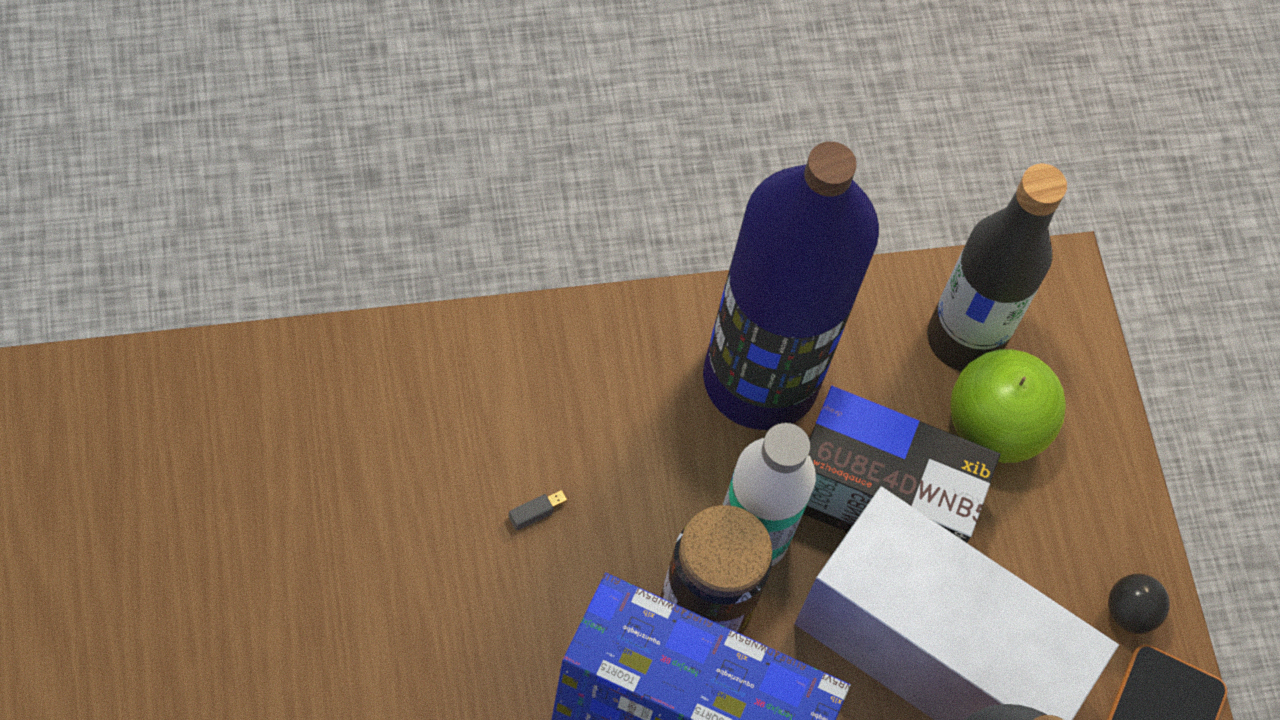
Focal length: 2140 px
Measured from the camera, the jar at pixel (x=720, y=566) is 1.40 m away.
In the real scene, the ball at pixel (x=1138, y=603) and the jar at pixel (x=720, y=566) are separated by 0.32 m, point to point.
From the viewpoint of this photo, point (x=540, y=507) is 1.52 m away.
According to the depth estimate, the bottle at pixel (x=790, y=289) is 1.38 m from the camera.
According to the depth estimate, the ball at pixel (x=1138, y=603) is 1.50 m from the camera.
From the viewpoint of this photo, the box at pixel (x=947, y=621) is 1.42 m away.
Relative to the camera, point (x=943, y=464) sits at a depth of 1.49 m.
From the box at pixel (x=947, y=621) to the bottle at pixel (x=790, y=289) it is 0.25 m.
